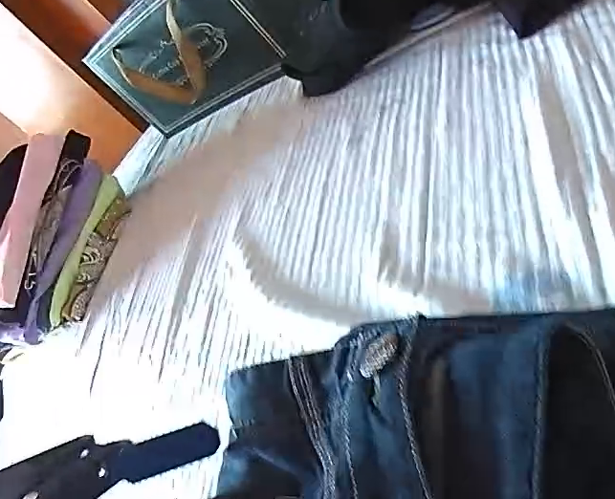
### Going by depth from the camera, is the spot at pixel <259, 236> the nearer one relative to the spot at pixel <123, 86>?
yes

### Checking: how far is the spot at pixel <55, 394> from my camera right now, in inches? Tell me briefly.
About 22.5 inches from the camera.

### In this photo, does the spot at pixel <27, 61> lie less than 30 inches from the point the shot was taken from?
no

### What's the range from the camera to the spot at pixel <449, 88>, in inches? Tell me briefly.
Depth: 16.4 inches.

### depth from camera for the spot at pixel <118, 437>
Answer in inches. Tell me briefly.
Close to 17.0 inches.

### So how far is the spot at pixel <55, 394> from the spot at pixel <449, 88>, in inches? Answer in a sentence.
It comes to 18.6 inches.

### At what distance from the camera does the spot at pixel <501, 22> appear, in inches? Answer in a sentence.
It's about 17.0 inches away.

